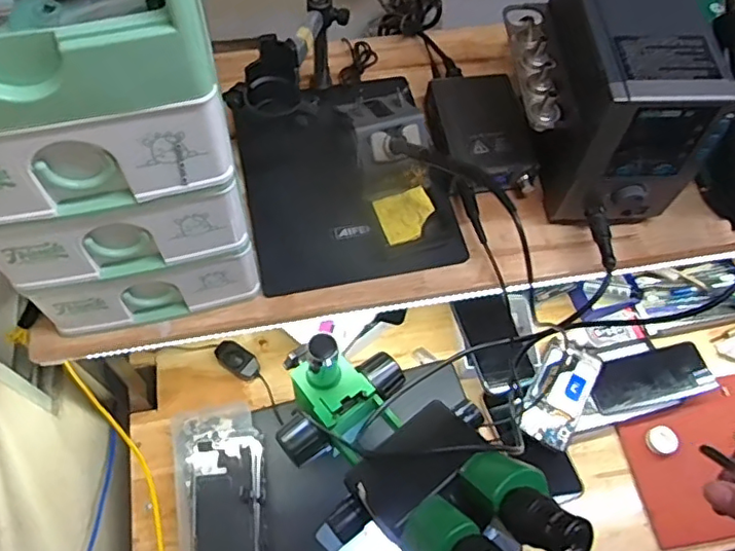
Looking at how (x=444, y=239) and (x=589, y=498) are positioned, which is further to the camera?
(x=589, y=498)

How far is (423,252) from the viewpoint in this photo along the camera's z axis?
1.892 ft

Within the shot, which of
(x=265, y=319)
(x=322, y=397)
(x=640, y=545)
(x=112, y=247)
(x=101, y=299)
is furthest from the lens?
(x=640, y=545)

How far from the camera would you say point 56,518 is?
2.047 feet

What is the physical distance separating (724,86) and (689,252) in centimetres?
17.6

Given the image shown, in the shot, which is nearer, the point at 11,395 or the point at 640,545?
the point at 11,395

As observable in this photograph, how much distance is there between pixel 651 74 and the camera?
0.478 meters

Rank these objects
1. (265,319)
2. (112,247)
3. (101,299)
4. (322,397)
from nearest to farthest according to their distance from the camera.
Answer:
(112,247) → (101,299) → (265,319) → (322,397)

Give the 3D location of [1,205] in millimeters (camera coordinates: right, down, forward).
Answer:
(-222, -43, 356)

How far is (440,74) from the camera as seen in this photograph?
0.658 meters

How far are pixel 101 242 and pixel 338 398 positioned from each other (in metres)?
0.289

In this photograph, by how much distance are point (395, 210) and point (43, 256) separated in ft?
0.983

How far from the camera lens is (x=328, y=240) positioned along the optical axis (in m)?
0.581

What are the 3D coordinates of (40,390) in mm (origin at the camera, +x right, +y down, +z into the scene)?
(-374, 131, 674)

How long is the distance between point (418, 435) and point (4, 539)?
372 millimetres

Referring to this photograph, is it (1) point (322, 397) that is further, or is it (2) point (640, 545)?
(2) point (640, 545)

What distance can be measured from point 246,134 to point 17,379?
13.64 inches

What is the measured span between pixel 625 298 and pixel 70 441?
2.448ft

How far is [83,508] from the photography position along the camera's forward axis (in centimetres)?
70.0

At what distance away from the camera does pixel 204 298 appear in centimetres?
53.1

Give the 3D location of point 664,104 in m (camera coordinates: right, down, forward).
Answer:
(0.228, -0.132, 0.469)

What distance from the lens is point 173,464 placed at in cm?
72.4

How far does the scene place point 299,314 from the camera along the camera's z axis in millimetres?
546
